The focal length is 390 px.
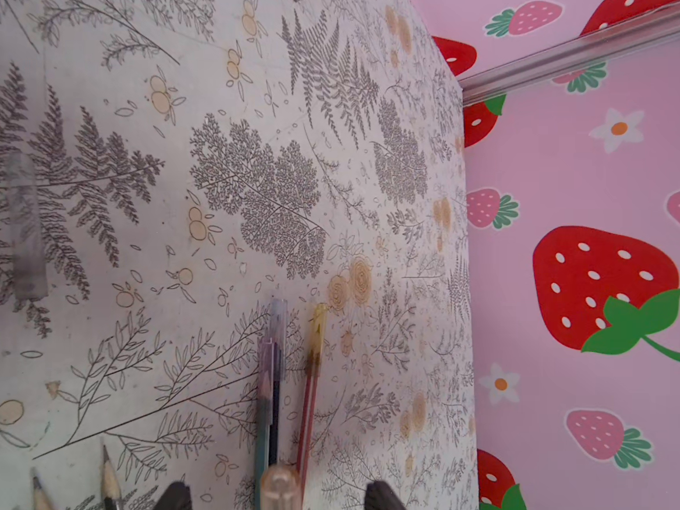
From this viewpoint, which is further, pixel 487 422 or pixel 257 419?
pixel 487 422

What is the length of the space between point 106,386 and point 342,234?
0.679ft

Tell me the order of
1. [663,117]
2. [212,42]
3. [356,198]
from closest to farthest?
[212,42] < [356,198] < [663,117]

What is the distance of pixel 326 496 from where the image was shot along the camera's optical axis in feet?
0.86

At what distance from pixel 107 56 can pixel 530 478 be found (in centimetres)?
74.1

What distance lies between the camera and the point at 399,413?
38.4 centimetres

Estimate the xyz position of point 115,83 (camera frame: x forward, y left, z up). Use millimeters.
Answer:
(159, 97, 69)

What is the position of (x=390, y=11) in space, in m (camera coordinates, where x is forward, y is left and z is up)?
(0.443, -0.049, 0.243)

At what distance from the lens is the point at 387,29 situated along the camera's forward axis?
43.1 cm

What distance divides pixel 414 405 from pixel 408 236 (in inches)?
6.56

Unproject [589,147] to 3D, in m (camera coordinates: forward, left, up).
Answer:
(0.658, -0.366, 0.149)

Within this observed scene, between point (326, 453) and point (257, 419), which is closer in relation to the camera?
point (257, 419)

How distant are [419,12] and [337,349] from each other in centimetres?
47.9

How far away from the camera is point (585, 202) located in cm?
65.0

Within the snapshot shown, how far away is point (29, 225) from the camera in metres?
0.12

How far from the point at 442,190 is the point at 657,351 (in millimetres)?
351

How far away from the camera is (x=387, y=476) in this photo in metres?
0.35

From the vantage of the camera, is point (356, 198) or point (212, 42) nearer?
point (212, 42)

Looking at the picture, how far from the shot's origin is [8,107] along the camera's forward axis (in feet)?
0.40

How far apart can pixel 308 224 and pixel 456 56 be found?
0.52m

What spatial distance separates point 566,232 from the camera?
2.156ft

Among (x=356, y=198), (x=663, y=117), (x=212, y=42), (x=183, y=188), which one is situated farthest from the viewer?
(x=663, y=117)

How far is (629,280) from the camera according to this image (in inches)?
24.13
